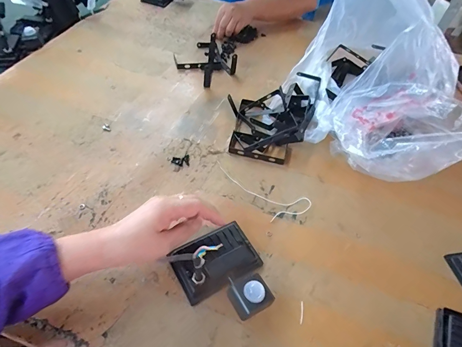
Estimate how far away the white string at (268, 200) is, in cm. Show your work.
Edges: (217, 164), (312, 203)
Physical size: about 16.3 cm
Apparent size = sqrt((312 - 217)^2 + (203 - 164)^2) = 103 px
Focal length: about 300 px
Distance = focal length * physical size / apparent size = 300 * 16.3 / 103 = 47.5 cm
